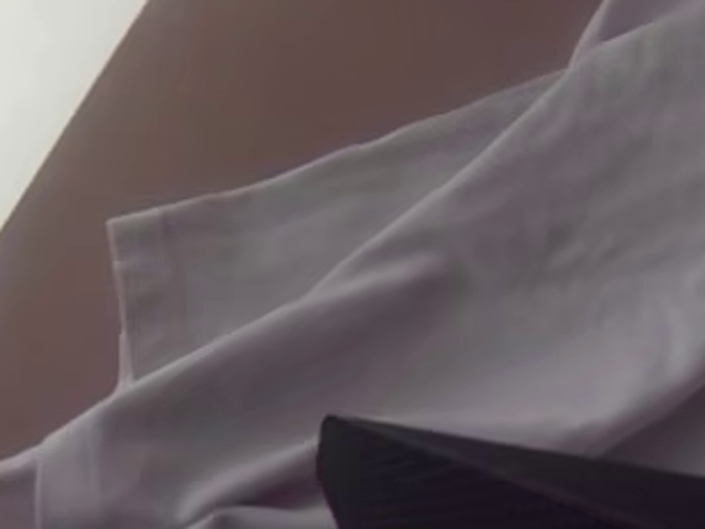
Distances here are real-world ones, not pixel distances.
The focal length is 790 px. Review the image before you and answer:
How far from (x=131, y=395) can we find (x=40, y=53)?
28.5 centimetres

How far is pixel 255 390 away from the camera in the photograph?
0.340 metres

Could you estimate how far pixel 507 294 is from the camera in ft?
1.153

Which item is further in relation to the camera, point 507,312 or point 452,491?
point 507,312

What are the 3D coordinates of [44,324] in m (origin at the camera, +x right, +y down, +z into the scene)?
(-0.149, 0.030, 0.364)

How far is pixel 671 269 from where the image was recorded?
1.141ft

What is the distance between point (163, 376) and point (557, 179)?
208 mm

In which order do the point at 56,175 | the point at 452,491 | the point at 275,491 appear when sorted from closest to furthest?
the point at 452,491, the point at 275,491, the point at 56,175

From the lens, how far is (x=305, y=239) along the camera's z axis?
14.71 inches

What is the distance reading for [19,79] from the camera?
19.59 inches

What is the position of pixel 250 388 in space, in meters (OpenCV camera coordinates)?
(-0.043, 0.054, 0.341)

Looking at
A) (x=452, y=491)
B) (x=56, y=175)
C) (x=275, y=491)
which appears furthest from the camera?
(x=56, y=175)

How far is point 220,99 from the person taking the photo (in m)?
0.420

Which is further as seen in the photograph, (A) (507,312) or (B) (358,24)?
(B) (358,24)

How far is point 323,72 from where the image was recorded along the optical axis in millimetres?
421

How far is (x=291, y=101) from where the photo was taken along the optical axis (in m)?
0.413

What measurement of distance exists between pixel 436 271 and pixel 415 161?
0.060 metres

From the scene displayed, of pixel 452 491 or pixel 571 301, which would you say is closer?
pixel 452 491

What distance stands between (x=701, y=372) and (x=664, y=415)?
0.024 meters

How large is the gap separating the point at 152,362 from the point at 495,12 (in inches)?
10.52

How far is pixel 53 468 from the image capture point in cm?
32.8

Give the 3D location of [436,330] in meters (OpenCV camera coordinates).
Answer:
(0.038, 0.029, 0.347)

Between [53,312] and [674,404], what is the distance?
29.4 centimetres
